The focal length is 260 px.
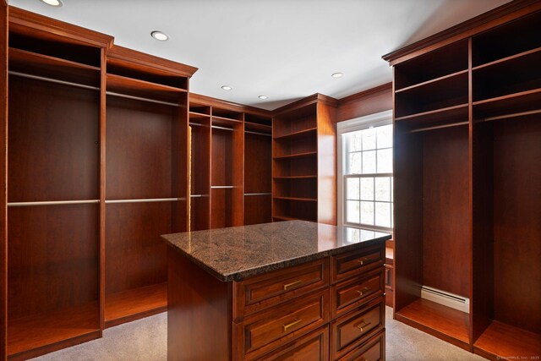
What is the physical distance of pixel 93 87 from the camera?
8.32ft

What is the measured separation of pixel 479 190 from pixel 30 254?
4.22 m

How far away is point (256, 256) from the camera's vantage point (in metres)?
1.26

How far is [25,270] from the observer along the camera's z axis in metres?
2.50

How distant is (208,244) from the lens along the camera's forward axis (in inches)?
59.6

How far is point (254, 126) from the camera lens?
4637mm

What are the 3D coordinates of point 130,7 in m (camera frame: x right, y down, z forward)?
(-1.05, -1.31, 1.96)

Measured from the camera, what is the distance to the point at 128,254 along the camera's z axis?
3.17 m

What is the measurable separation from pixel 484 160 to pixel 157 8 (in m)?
3.05

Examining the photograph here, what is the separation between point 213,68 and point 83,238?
2354mm

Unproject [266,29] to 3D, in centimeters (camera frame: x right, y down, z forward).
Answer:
(-3, -130, 224)

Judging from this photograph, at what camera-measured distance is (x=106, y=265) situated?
3014mm

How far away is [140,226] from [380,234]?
280 centimetres

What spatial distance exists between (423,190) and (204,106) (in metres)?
3.26

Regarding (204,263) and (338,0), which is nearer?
(204,263)

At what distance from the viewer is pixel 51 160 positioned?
8.50 feet

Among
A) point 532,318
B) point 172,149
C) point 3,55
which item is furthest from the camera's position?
point 172,149

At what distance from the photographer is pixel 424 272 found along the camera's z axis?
2988 mm

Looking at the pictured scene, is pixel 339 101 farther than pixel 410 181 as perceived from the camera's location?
Yes

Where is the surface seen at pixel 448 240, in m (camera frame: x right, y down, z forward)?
(1.92, 0.65, 2.81)

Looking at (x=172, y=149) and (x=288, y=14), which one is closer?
(x=288, y=14)

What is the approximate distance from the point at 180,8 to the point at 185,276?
6.32 feet

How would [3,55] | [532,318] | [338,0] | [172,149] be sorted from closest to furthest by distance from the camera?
[3,55] < [338,0] < [532,318] < [172,149]
